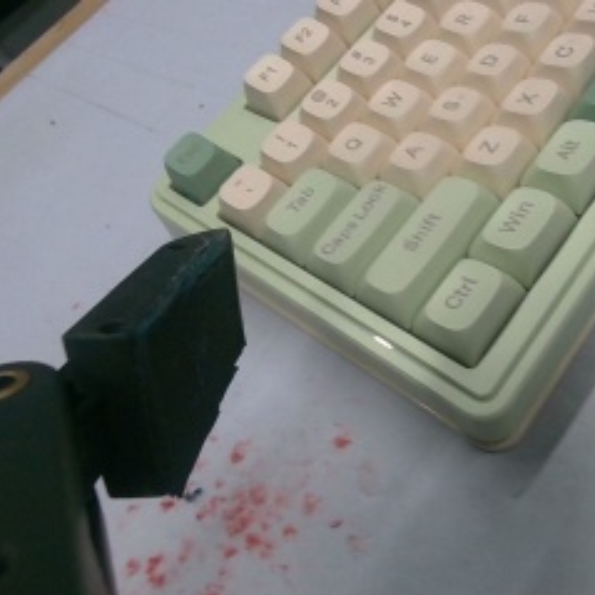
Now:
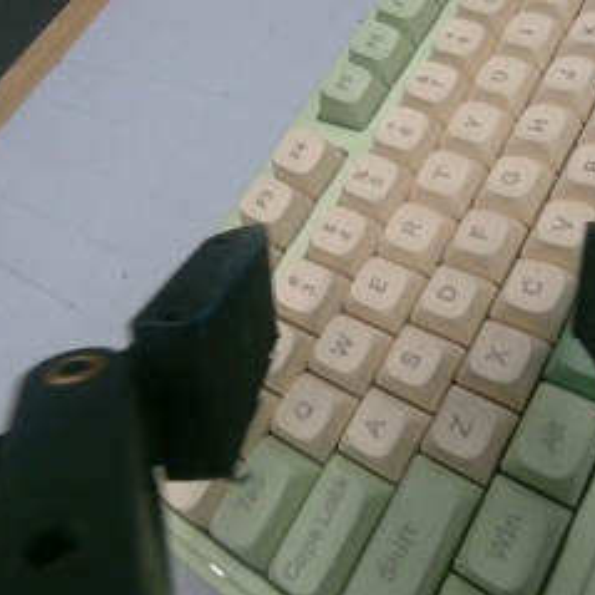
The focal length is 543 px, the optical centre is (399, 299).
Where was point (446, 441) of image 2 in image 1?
[476, 157]
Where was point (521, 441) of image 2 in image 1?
[540, 155]
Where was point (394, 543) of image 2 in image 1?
[421, 226]
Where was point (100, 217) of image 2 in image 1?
[185, 66]
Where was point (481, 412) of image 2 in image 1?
[509, 136]
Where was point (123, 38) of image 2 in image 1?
out of view
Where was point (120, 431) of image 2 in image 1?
on the gripper
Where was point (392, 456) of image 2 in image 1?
[427, 172]
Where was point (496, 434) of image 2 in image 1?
[519, 151]
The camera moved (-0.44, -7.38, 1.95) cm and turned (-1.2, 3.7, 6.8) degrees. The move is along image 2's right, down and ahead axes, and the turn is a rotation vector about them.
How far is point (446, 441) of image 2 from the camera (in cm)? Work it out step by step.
In image 1: (476, 157)
Lens distortion: small
Corrected for the turn = (476, 157) rotated by (1.2, -3.7, -6.8) degrees = (423, 140)
Shift in y = 140 - 441 = -301 px
Pixels from centre = 140 - 299 = -159 px
Depth = (focal length · move down - pixels from centre · move ahead) / shift = (543 · (-7.38) - (-159) · 1.95) / (-301) = (-4007.34 - (-310.05)) / (-301) = -3697.29 / (-301) = 12.3 cm
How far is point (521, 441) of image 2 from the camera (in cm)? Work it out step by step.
In image 1: (540, 155)
Lens distortion: small
Corrected for the turn = (540, 155) rotated by (1.2, -3.7, -6.8) degrees = (485, 131)
Shift in y = 131 - 441 = -310 px
Pixels from centre = 131 - 299 = -168 px
Depth = (focal length · move down - pixels from centre · move ahead) / shift = (543 · (-7.38) - (-168) · 1.95) / (-310) = (-4007.34 - (-327.6)) / (-310) = -3679.74 / (-310) = 11.9 cm
